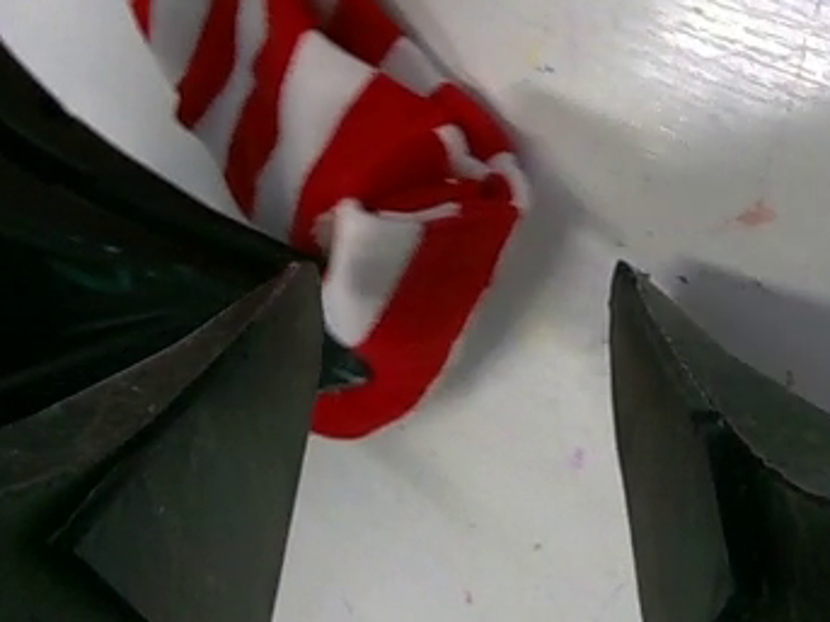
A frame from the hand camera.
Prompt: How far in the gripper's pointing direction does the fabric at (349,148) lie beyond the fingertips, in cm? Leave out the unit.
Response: 3.2

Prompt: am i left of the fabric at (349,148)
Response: No.

